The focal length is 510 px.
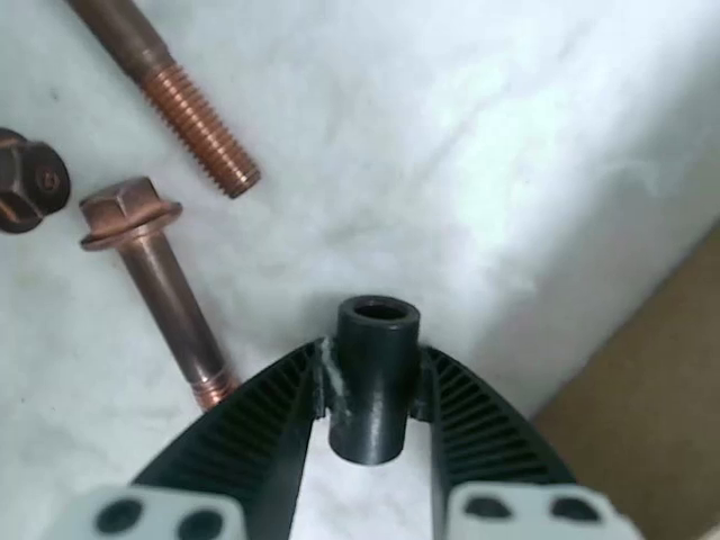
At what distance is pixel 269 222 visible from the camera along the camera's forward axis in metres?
0.126

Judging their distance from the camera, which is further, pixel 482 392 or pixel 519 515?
pixel 482 392

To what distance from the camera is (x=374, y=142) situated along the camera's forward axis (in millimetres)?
117

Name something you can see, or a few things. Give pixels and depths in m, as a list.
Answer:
- cardboard box [658,381]: 0.116 m
- black sleeve [375,381]: 0.119 m
- copper bolt [158,276]: 0.123 m

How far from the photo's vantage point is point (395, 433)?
0.412ft

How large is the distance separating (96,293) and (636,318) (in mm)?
143

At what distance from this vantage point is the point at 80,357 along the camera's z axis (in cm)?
14.3

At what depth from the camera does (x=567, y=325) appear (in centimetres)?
13.6

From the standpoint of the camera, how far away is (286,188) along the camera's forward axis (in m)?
0.122

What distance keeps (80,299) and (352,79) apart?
0.304 ft

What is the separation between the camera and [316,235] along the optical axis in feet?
0.415

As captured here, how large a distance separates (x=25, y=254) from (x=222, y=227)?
52mm

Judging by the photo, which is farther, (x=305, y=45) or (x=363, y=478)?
(x=363, y=478)

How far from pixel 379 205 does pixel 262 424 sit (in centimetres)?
5.6

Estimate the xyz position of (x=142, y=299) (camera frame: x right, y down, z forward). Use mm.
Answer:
(-62, 8, 138)

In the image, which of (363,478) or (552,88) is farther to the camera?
(363,478)

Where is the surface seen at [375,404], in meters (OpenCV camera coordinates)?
(0.001, 0.032, 0.120)

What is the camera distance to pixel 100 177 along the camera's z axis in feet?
0.408
